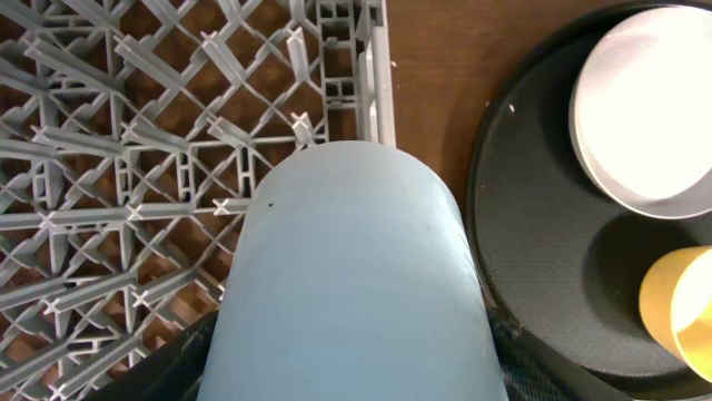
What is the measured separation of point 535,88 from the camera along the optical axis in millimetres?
331

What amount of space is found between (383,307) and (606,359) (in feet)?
1.252

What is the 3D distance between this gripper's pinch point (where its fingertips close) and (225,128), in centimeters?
23.5

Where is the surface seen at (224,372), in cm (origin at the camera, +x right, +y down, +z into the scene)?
(-2.4, 3.0, 6.4)

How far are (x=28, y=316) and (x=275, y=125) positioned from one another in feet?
0.815

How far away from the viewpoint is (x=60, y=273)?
290mm

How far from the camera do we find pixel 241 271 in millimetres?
78

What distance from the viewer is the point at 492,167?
32.9 cm

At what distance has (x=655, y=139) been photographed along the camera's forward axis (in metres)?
0.339

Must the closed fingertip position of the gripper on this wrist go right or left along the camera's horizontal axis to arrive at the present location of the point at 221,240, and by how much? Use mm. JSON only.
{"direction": "left", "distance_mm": 112}

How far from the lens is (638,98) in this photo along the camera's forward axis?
337mm

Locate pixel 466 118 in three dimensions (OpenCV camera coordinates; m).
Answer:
(0.101, -0.076, 0.332)

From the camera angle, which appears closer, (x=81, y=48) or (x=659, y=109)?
(x=81, y=48)

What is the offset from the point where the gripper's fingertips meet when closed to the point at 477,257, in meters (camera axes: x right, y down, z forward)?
(0.110, 0.017, 0.229)

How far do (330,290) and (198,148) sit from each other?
278mm

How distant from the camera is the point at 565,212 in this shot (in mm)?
335

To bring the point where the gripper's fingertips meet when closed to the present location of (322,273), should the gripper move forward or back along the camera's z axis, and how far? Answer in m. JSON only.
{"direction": "back", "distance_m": 0.026}

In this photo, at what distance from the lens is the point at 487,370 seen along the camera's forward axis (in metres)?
0.070

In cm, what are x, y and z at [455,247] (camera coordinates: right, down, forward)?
(2.3, 1.1, 8.5)

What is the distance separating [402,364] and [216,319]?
4.9 centimetres

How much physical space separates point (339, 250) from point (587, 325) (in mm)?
361

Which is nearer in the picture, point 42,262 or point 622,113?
point 42,262

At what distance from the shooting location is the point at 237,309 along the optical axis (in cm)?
7.1

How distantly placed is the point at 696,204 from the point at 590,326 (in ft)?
0.486

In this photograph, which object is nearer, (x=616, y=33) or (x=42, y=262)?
(x=42, y=262)
